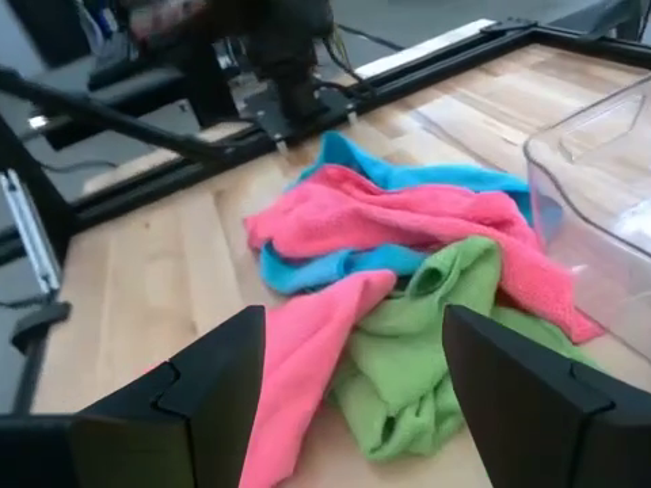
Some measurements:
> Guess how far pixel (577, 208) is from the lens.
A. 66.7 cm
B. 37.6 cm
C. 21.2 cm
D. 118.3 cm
B
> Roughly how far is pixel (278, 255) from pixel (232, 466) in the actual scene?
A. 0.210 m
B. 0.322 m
B
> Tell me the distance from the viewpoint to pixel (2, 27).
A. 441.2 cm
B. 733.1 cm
A
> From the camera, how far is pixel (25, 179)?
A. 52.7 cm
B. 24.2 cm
A
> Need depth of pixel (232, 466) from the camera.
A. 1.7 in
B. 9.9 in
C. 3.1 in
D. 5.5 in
C
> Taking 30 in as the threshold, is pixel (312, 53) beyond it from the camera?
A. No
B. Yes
A
